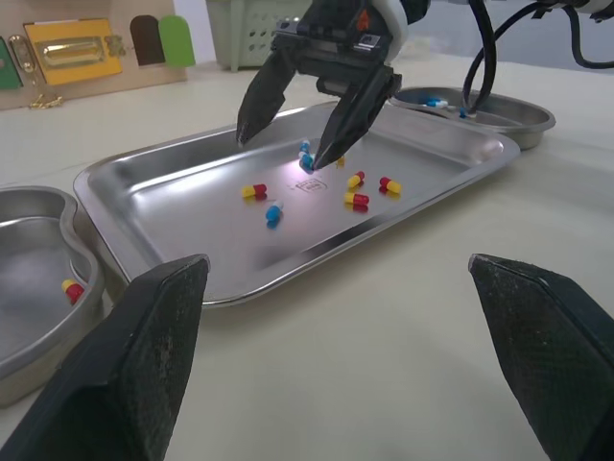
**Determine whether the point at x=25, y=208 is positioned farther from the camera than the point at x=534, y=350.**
yep

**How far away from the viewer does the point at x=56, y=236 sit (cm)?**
Looks like 23.6 cm.

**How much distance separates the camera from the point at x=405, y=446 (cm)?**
Looks like 12.9 cm.

